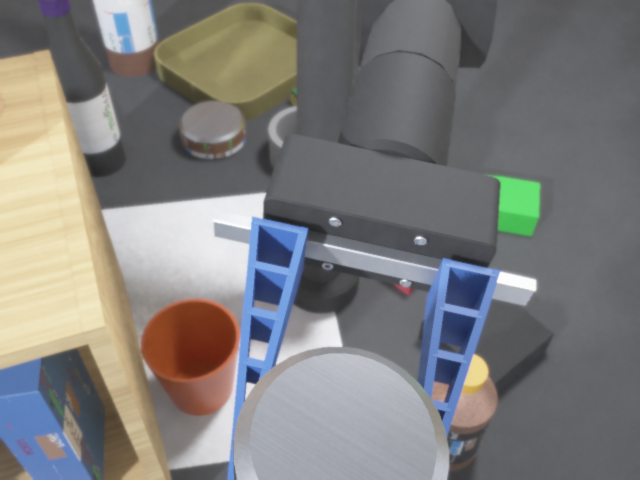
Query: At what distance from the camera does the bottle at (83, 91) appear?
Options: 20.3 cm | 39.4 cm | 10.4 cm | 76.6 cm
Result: 76.6 cm
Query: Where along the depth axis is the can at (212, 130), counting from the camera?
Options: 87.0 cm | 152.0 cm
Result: 87.0 cm
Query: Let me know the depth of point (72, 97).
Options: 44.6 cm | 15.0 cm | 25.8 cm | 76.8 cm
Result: 76.8 cm
